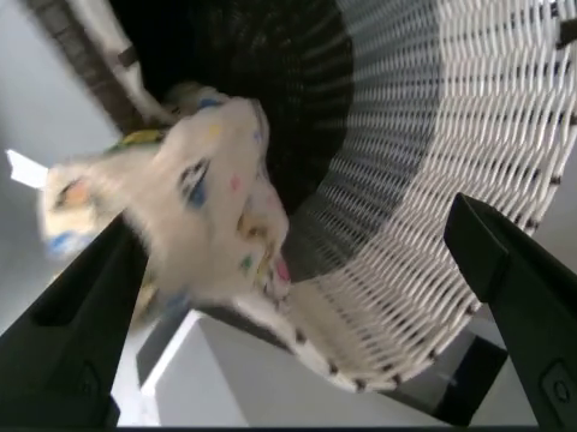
Seen from the camera, point (31, 58) lies at a depth of fifty-two centimetres.
From the lens, point (112, 60) is about seventeen centimetres away.
The estimated depth of point (339, 233) from the camera is forty-five centimetres.
Depth-wise, of point (83, 101) and point (405, 60), the nearer is point (405, 60).
From the viewpoint of this photo, point (332, 205) is forty-nine centimetres away.
Measured from the camera, point (259, 46) is fifty-one centimetres away.
